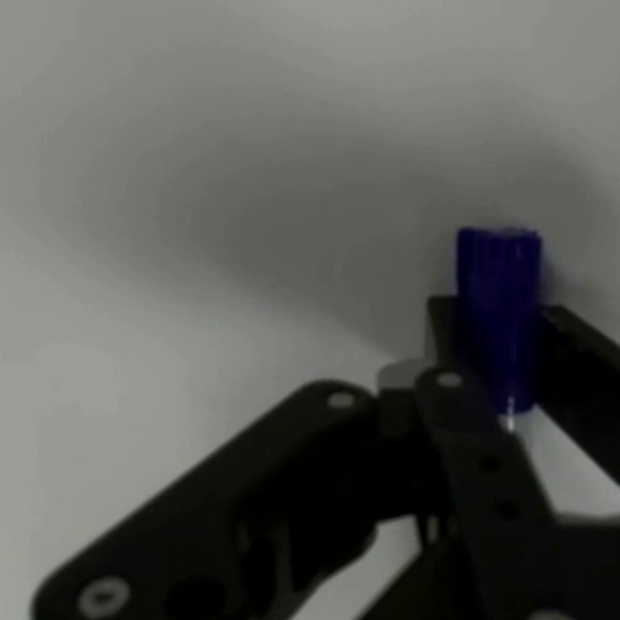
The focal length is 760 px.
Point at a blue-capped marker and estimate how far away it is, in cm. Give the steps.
Position in the image: (498, 253)
Edge pixels: (458, 320), (536, 322)
Apparent span = sqrt((536 - 458)^2 + (322 - 320)^2) = 78 px
Actual span: about 1.6 cm
Depth = focal length * actual span / apparent span = 760 * 1.6 / 78 = 15.6 cm
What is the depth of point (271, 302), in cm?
17.4
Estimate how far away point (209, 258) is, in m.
0.172
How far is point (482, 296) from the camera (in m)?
0.157
